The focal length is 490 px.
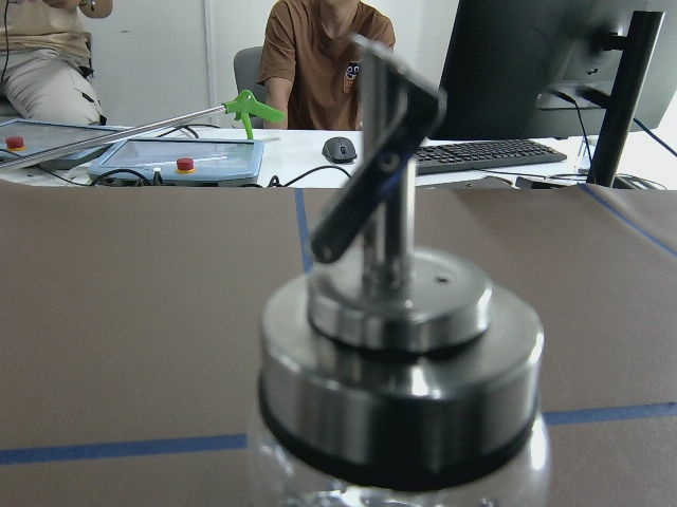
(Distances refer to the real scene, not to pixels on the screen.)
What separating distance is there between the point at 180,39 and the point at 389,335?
243.9cm

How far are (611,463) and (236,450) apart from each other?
21.7cm

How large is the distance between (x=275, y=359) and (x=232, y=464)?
0.127 meters

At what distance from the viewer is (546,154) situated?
3.805 ft

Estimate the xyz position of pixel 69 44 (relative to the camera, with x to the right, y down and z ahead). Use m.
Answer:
(-0.819, -0.628, 1.475)

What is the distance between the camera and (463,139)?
0.771 metres

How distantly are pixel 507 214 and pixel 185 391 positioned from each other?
1.445ft

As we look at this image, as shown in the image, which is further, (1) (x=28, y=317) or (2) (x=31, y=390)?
(1) (x=28, y=317)

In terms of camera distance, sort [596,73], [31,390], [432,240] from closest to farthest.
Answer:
[31,390], [432,240], [596,73]

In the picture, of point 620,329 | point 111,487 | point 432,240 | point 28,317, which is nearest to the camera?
point 111,487

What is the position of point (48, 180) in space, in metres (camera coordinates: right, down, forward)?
(-0.516, -0.127, 0.864)

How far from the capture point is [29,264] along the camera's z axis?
433mm

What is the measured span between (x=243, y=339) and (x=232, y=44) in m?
2.250

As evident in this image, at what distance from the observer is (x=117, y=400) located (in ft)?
0.991

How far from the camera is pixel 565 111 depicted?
810 millimetres

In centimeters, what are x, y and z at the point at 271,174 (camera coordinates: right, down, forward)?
(-13.7, -15.4, 97.7)

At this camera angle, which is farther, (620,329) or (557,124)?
(557,124)

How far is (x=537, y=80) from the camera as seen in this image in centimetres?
75.2

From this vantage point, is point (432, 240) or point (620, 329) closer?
point (620, 329)

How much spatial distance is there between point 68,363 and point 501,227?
0.452 meters

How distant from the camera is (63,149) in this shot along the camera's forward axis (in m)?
0.890

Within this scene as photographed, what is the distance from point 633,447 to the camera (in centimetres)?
29.5

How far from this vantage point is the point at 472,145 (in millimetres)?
1183
